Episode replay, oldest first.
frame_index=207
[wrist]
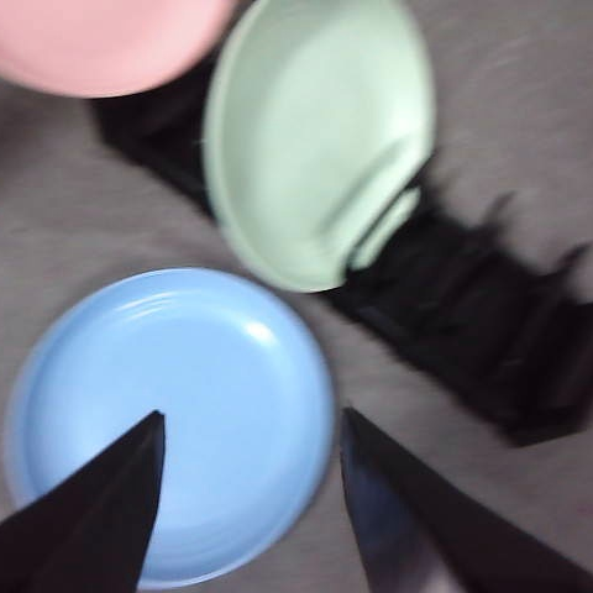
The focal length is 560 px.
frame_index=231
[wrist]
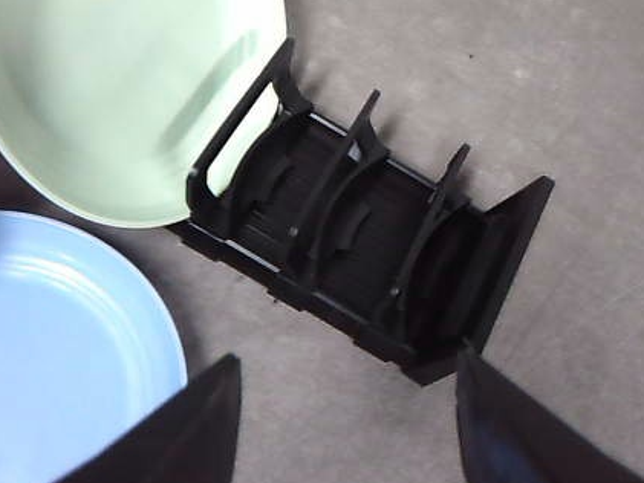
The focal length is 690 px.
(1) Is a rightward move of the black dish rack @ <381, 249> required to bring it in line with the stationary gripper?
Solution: No.
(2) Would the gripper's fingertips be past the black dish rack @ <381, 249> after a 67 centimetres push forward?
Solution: Yes.
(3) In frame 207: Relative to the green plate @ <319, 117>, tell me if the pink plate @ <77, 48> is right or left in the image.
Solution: Left.
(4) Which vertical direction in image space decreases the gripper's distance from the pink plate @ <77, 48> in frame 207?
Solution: Up.
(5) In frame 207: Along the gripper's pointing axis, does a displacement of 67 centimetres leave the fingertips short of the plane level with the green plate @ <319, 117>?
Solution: No.
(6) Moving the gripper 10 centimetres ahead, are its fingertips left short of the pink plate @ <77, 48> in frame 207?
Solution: Yes.
